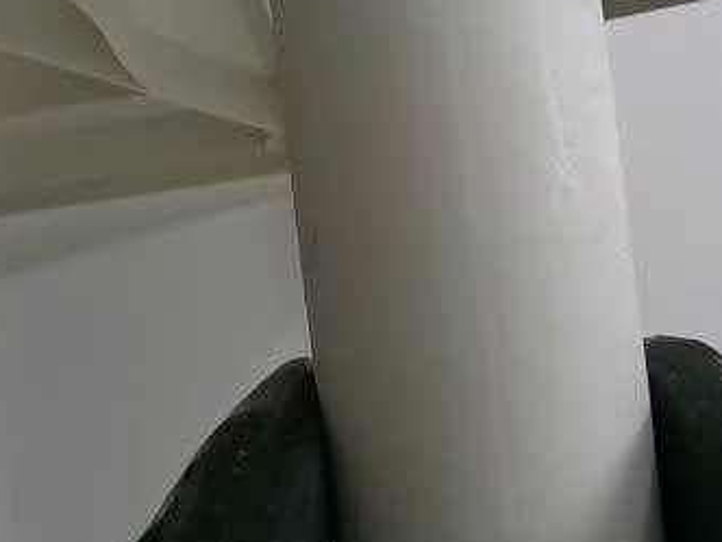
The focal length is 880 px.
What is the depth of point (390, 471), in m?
0.076
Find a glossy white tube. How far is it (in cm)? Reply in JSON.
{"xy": [453, 138], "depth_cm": 7.5}
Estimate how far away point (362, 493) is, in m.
0.078
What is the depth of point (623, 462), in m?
0.074
